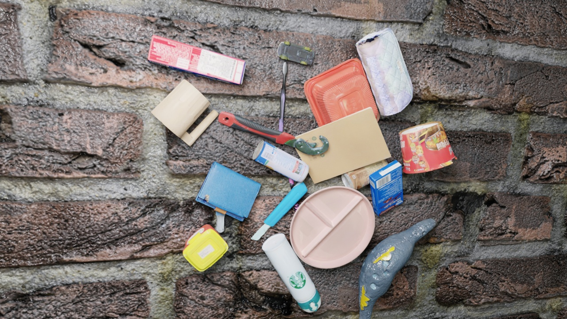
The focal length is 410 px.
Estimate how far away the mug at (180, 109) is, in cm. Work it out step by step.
Endpoints: (167, 95), (205, 129)
Actual span: about 11.5 cm
Apparent span = sqrt((205 - 167)^2 + (129 - 95)^2) = 51 px
Distance from the camera = focal length * actual span / apparent span = 410 * 11.5 / 51 = 92.5 cm
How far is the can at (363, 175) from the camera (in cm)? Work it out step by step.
Endpoints: (341, 180), (387, 163)
Actual span: about 12.8 cm
Apparent span = sqrt((387 - 341)^2 + (180 - 163)^2) = 49 px
Distance from the camera = focal length * actual span / apparent span = 410 * 12.8 / 49 = 107.1 cm
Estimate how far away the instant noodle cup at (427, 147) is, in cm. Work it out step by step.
Endpoints: (402, 170), (455, 157)
Actual span: about 14.3 cm
Apparent span = sqrt((455 - 402)^2 + (170 - 157)^2) = 55 px
Distance from the camera = focal length * actual span / apparent span = 410 * 14.3 / 55 = 106.6 cm
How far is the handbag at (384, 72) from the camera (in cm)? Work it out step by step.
Endpoints: (372, 32), (401, 111)
Actual span: about 20.6 cm
Apparent span = sqrt((401 - 372)^2 + (111 - 32)^2) = 84 px
Distance from the camera = focal length * actual span / apparent span = 410 * 20.6 / 84 = 100.5 cm
